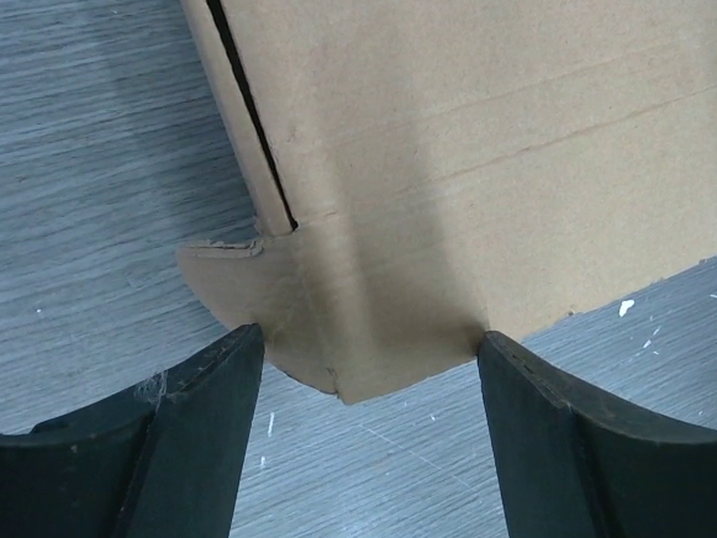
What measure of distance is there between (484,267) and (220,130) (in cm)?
10.4

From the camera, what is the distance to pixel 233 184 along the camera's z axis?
0.178m

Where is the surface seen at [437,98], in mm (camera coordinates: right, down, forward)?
(21, -46, 129)

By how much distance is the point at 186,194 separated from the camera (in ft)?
0.570

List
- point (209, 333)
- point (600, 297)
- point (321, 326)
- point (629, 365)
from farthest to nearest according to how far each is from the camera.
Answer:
point (629, 365) > point (209, 333) > point (600, 297) > point (321, 326)

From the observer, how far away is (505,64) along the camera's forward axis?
0.132m

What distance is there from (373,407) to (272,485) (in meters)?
0.054

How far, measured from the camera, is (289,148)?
4.79 inches

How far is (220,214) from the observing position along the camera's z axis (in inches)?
7.02

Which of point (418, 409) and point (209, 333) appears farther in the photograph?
point (418, 409)

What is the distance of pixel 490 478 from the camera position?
9.34 inches

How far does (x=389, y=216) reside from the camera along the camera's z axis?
0.131 m

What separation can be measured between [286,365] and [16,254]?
0.098 metres

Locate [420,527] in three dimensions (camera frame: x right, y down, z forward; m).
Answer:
(0.030, 0.126, 0.230)

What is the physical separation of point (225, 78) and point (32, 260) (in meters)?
0.099

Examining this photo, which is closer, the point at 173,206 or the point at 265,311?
the point at 265,311

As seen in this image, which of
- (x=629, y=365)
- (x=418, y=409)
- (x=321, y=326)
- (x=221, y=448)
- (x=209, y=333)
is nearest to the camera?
(x=221, y=448)

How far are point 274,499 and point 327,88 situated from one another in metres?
0.169

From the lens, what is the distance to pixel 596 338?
0.241m

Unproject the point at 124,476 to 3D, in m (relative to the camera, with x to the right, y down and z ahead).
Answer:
(-0.034, 0.030, 0.069)

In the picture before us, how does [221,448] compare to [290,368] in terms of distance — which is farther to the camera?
[290,368]

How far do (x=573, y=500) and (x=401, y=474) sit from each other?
156 mm

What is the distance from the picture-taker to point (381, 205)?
0.426ft
